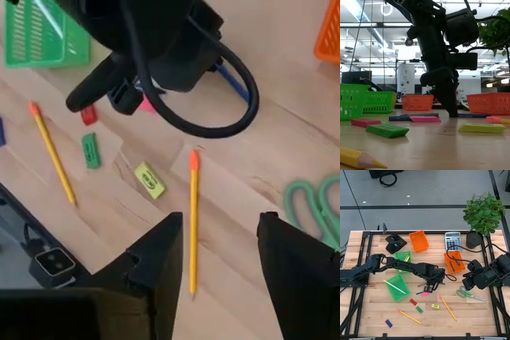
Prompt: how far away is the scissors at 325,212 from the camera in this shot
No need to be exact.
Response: 30 cm

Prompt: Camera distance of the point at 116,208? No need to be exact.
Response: 43 cm

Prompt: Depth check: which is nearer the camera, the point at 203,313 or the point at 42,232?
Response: The point at 203,313

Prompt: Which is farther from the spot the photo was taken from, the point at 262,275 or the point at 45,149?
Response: The point at 45,149

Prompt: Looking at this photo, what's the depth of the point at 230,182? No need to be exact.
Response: 35 cm

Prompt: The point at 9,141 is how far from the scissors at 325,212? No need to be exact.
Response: 49 cm

